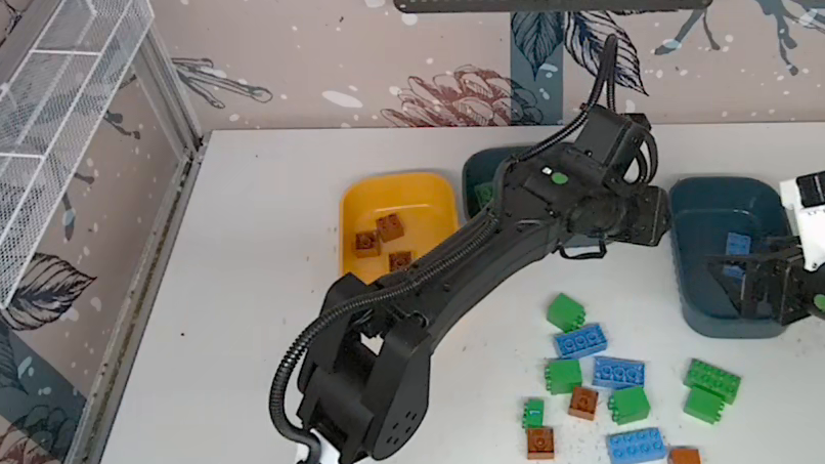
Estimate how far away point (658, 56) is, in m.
1.199
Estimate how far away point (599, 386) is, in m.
0.946
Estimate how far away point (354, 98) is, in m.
1.251
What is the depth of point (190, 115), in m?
1.263
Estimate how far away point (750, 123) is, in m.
1.282
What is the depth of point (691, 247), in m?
1.095
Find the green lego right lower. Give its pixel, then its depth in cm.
(700, 403), 93.2 cm
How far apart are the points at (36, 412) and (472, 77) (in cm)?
75.9
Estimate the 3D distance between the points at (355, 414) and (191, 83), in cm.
83.8
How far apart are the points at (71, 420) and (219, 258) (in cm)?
27.5
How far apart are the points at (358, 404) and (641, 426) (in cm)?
46.1
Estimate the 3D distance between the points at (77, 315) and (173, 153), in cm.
37.3
